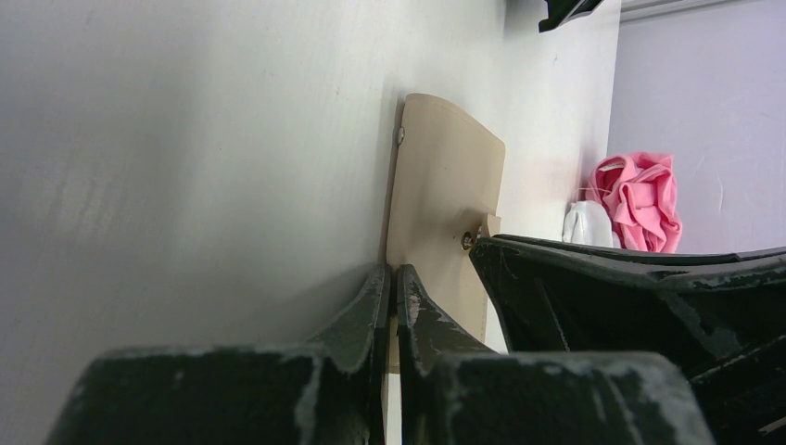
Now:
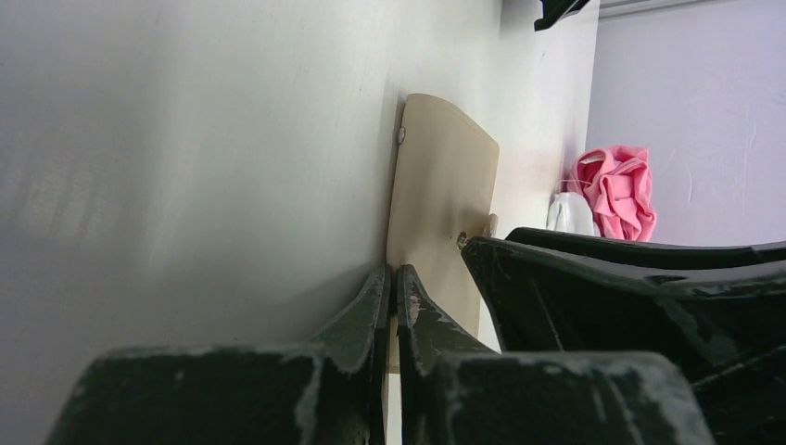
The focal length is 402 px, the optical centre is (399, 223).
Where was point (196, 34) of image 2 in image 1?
[137, 33]
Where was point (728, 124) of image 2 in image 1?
[762, 128]
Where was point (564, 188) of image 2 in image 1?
[582, 197]
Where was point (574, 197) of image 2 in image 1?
[592, 206]
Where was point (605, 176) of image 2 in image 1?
[625, 184]
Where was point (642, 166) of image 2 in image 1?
[666, 173]
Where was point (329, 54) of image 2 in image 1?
[300, 55]
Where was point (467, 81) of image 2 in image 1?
[466, 84]
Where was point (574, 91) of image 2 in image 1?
[592, 96]
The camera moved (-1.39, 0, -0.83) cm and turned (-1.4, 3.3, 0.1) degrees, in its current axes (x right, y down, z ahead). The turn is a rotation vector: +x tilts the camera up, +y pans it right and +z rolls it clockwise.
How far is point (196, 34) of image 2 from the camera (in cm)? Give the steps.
Same point in image 1: (137, 33)
Lens distortion: small
Without the rotation = (137, 33) rotated by (1.4, -3.3, -0.1) degrees = (99, 13)
Disparity in x = 99 − 196 = -97 px
Pixels from centre = 99 − 399 = -300 px
Depth = (focal length × move right − pixels from centre × move ahead) / disparity = (402 × (-1.39) − (-300) × (-0.83)) / (-97) = (-558.78 − 249) / (-97) = -807.78 / (-97) = 8.3 cm
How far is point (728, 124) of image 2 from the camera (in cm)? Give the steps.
Same point in image 1: (762, 128)
Lens distortion: small
Without the rotation = (762, 128) rotated by (1.4, -3.3, -0.1) degrees = (724, 122)
Disparity in x = 724 − 728 = -4 px, too small to triangulate
Estimated depth ≈ 64.5 cm
